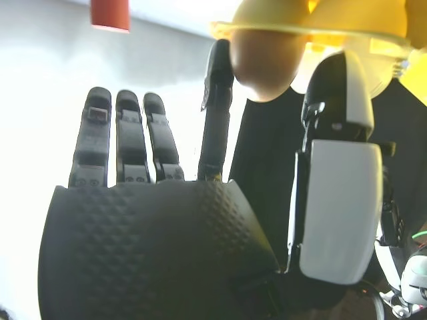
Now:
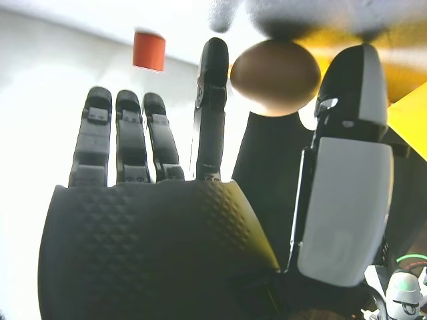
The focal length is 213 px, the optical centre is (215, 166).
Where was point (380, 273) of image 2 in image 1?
[395, 255]
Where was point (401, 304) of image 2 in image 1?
[418, 289]
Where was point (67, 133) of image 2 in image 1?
[40, 121]
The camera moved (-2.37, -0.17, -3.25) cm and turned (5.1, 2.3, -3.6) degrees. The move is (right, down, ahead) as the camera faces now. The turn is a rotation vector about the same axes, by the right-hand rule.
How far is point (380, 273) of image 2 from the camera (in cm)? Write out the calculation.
In image 1: (395, 255)
Lens distortion: too large to triangulate
Estimated depth: about 30.7 cm
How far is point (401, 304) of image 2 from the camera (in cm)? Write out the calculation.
In image 1: (418, 289)
Lens distortion: too large to triangulate
Estimated depth: about 26.6 cm
